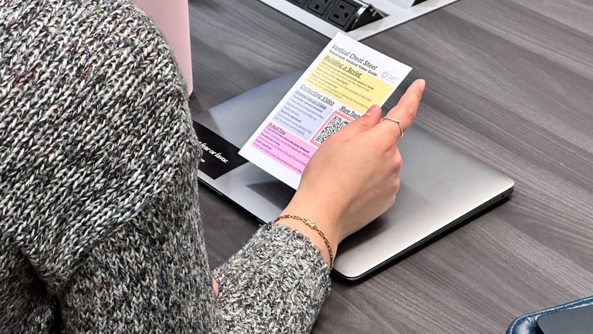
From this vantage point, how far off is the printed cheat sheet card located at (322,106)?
32.8 inches

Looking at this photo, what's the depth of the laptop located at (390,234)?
30.6 inches

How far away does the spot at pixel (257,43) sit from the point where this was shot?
39.3 inches

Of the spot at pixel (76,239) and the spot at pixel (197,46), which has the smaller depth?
The spot at pixel (76,239)

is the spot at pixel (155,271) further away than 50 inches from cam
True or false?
False

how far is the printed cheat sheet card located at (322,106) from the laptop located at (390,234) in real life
5.2 inches

